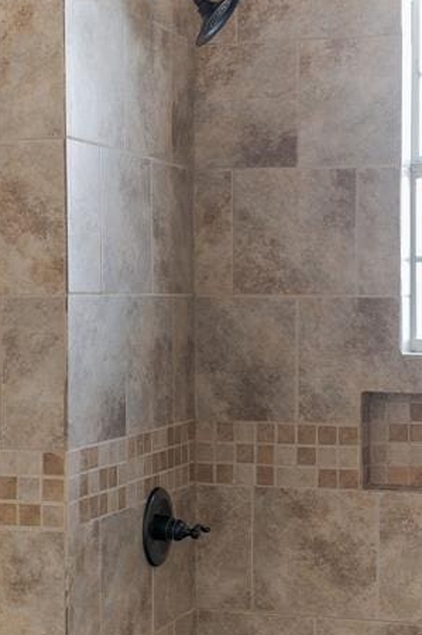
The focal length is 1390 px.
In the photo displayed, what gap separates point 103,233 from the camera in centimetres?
300

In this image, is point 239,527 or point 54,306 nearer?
point 54,306

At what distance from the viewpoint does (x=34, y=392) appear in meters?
2.83

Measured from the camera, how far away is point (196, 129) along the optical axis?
11.8ft

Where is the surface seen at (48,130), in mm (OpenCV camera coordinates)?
(-328, -378, 2823)

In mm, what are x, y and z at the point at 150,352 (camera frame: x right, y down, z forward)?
(-142, 81, 3252)

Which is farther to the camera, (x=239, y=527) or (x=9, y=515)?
(x=239, y=527)

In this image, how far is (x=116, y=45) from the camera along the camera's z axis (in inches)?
121

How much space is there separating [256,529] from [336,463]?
274 millimetres

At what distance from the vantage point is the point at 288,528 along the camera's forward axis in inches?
138

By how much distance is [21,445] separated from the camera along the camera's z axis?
2.84 metres

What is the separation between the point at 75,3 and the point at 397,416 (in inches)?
52.1

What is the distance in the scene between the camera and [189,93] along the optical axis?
11.7ft

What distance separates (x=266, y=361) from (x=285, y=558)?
0.50 metres

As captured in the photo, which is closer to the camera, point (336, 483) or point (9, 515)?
point (9, 515)

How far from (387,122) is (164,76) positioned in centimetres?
56

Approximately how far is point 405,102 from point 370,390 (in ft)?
2.39

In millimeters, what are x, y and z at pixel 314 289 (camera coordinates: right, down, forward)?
(258, -69, 3483)

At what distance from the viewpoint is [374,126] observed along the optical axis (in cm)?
345

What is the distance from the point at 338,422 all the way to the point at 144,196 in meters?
0.76

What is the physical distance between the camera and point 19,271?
284cm
